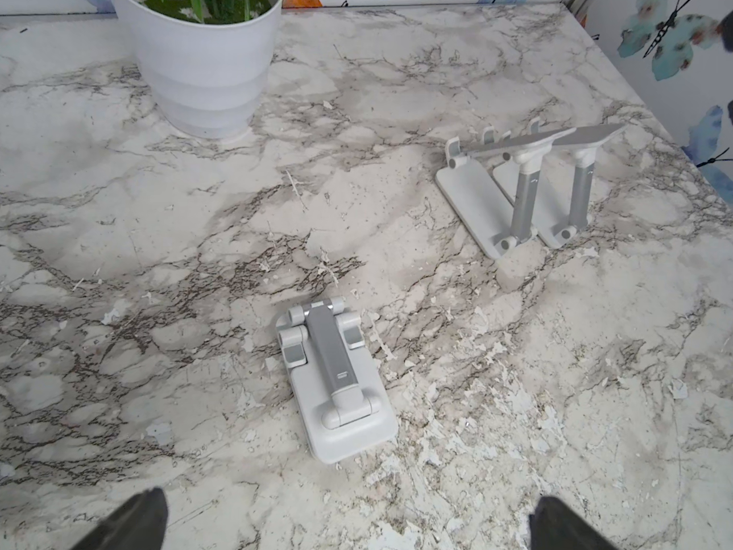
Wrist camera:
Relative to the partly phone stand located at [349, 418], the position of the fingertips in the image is lower.
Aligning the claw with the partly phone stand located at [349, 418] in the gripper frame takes 0.006 m to the right and 0.104 m down.
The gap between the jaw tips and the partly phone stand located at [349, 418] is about 0.173 m.
